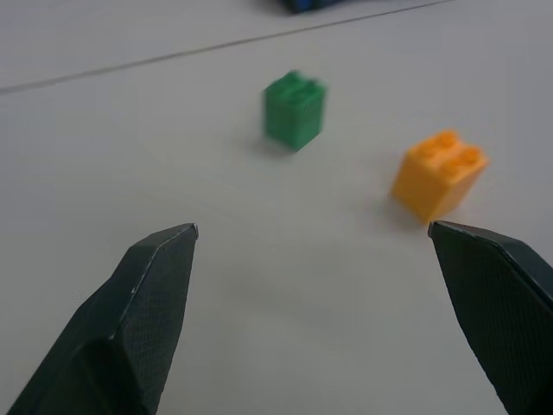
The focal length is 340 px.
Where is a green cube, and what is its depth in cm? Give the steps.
Pixel: (294, 109)
Endpoints: (288, 148), (297, 71)
Span in pixels = √((297 - 288)² + (148 - 71)²) = 78 px
True span ≈ 4.8 cm
Depth = focal length × true span / span in pixels = 340 × 4.8 / 78 = 20.9 cm
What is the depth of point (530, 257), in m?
0.068
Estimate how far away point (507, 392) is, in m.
0.067
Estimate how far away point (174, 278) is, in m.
0.081
